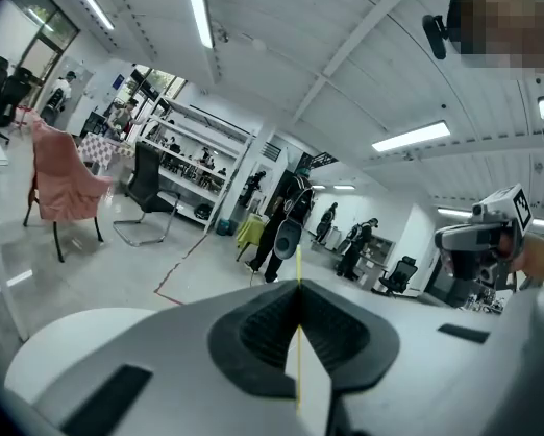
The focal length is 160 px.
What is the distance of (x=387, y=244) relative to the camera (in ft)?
9.916

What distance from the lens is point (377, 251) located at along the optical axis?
3.190 m

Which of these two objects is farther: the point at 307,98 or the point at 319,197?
the point at 319,197

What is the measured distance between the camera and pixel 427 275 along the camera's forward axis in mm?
3272

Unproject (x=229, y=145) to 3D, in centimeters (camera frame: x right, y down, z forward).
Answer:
(-195.1, -320.2, 665.4)

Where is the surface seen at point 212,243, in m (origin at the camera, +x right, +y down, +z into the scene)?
(-0.883, 0.378, 2.302)

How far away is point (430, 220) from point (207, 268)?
4.914 meters

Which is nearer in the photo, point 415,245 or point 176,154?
point 176,154

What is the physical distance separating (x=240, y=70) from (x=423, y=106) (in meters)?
2.836

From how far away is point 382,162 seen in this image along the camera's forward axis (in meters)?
2.547

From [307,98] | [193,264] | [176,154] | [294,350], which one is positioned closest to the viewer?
[294,350]

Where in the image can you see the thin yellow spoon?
(299, 266)

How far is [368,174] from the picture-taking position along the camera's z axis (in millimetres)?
3298

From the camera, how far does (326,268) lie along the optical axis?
11.403 ft

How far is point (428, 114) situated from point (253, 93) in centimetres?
301.1

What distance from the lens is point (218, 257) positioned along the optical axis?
202.1 cm

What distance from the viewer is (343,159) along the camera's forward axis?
3.118m

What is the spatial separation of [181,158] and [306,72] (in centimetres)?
230.5
